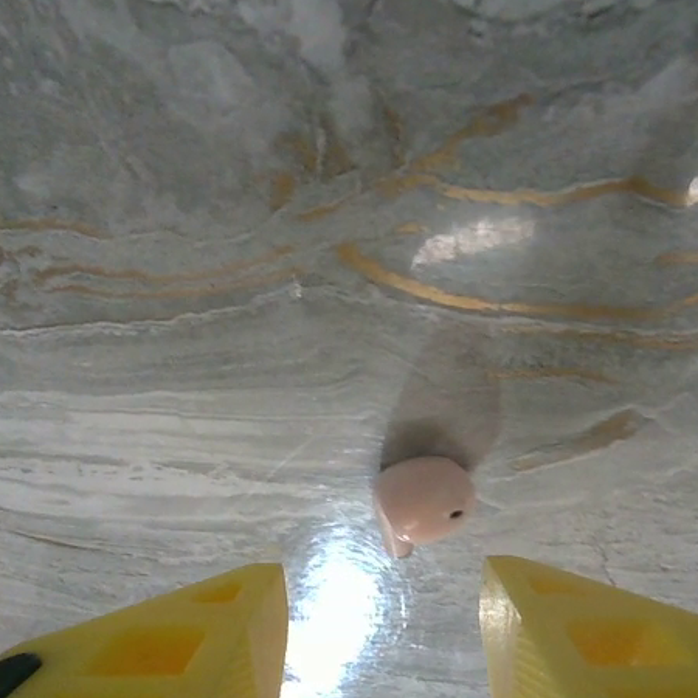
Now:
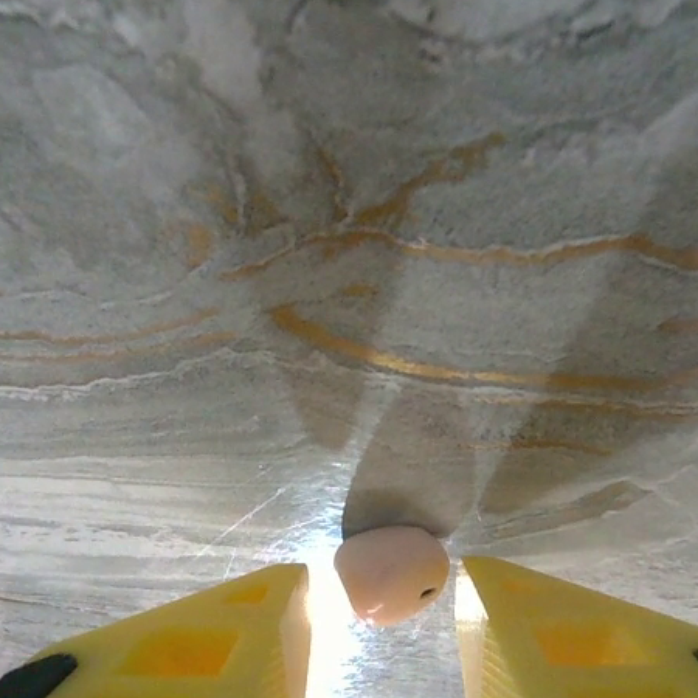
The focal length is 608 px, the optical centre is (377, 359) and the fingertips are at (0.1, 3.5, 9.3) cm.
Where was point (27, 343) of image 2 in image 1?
[127, 281]
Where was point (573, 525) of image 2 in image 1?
[585, 455]
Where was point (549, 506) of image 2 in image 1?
[564, 435]
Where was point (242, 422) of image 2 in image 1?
[302, 354]
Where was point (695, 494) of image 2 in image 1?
[691, 421]
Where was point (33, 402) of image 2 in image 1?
[123, 337]
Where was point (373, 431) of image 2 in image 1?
[414, 362]
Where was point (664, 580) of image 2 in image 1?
[666, 514]
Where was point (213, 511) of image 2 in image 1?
[267, 445]
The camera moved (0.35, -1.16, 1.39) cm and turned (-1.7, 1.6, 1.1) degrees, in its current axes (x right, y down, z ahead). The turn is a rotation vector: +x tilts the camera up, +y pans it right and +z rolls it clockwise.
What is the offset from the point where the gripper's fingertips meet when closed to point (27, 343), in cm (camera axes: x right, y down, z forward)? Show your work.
Match in image 1: (127, 281)
Lens distortion: small
With the camera's turn undone = (127, 281) rotated by (1.7, -1.6, -1.1) degrees = (104, 267)
Shift in x = 104 - 27 = 77 px
Pixels from centre = 104 - 377 = -273 px
Depth = (focal length * move right - pixels from centre * move ahead) / shift = (608 * 0.35 - (-273) * 1.39) / 77 = (212.8 - (-379.47)) / 77 = 592.27 / 77 = 7.7 cm
Right of the camera = (x - centre x) * depth / focal length = (27 - 377) * 7.7 / 608 = -4.4 cm
Down from the camera = (y - centre y) * depth / focal length = (343 - 359) * 7.7 / 608 = -0.2 cm
From the fingertips = (right, down, depth) - fingertips = (-4.4, -0.2, 7.7) - (0.1, 3.5, 9.3) = (-4.5, -3.7, -1.6) cm
Between the fingers? no
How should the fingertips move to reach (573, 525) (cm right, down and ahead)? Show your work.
Match in image 1: (585, 455)
Lens distortion: small
With the camera's turn undone = (585, 455) rotated by (1.7, -1.6, -1.1) degrees = (567, 432)
Shift in y = 432 - 525 = -93 px
Pixels from centre = 432 - 359 = 73 px
Depth = (focal length * move down - pixels from centre * move ahead) / shift = (608 * (-1.16) - 73 * 1.39) / (-93) = (-705.28 - 101.47) / (-93) = -806.75 / (-93) = 8.7 cm
Right of the camera = (x - centre x) * depth / focal length = (573 - 377) * 8.7 / 608 = 2.8 cm
Down from the camera = (y - centre y) * depth / focal length = (525 - 359) * 8.7 / 608 = 2.4 cm
From the fingertips = (right, down, depth) - fingertips = (2.8, 2.4, 8.7) - (0.1, 3.5, 9.3) = (2.7, -1.1, -0.6) cm
Between the fingers? maybe
